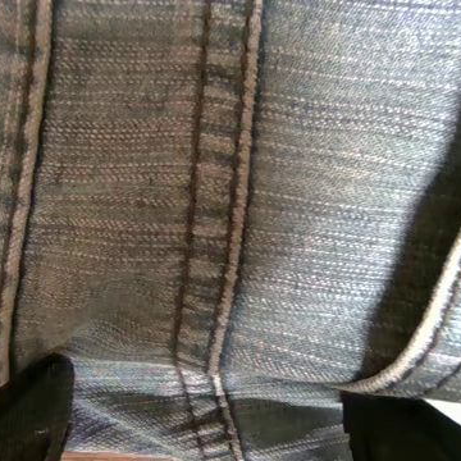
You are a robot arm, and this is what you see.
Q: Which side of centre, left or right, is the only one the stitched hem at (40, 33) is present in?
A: Left.
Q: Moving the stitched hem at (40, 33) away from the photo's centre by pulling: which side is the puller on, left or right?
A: Left.
